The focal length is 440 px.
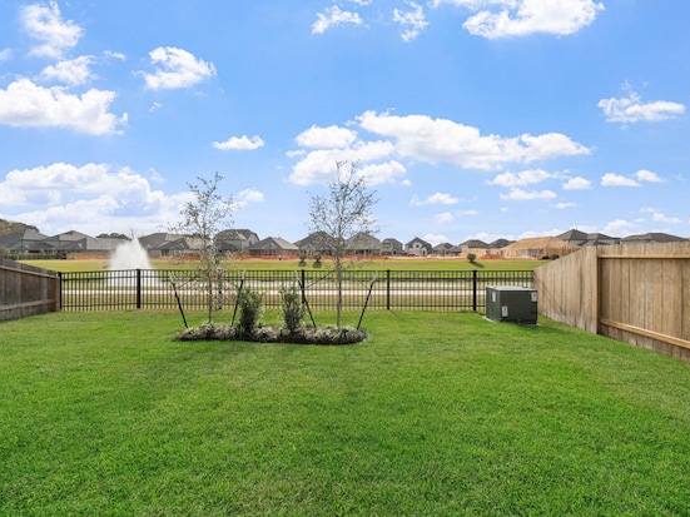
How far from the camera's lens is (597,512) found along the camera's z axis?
2.79 meters

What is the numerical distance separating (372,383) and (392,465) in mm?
2069

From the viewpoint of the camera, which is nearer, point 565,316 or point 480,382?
point 480,382

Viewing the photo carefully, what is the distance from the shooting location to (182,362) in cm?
663

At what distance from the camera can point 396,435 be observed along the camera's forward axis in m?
3.87

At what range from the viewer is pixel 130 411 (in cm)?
459

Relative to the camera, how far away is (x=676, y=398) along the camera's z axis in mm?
4929

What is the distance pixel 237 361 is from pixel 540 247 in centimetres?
6940

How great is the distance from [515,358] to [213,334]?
5.45 metres

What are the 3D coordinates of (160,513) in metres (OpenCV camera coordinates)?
(-1.18, 1.65, 2.86)

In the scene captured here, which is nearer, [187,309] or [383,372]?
[383,372]

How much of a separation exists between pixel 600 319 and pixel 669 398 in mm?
4399

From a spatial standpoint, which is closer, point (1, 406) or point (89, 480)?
point (89, 480)

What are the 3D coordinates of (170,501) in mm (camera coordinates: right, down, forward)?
(-1168, 1638, 2980)

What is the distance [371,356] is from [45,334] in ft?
21.9

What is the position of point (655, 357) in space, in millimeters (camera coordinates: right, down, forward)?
(5013, 1600, 6897)

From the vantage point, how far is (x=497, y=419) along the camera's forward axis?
420cm

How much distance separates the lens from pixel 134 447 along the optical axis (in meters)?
3.75

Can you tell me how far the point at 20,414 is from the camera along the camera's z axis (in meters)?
4.49

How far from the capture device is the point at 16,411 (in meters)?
4.59

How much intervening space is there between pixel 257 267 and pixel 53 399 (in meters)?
30.9

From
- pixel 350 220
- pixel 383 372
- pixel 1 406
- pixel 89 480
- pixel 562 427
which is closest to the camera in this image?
pixel 89 480

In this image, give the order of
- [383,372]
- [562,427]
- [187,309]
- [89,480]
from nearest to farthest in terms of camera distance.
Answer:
[89,480]
[562,427]
[383,372]
[187,309]
